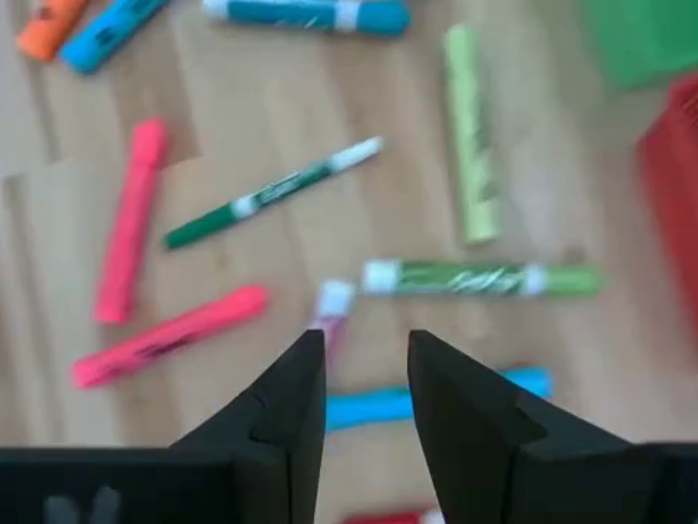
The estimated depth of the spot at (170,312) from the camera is 275 millimeters.
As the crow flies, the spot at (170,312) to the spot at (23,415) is 114 millimeters.
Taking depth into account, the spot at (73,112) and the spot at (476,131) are 248 millimeters apart.
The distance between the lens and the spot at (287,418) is 65 millimeters.
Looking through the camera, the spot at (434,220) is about 269 millimeters away.
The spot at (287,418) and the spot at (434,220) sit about 216 millimeters from each other.
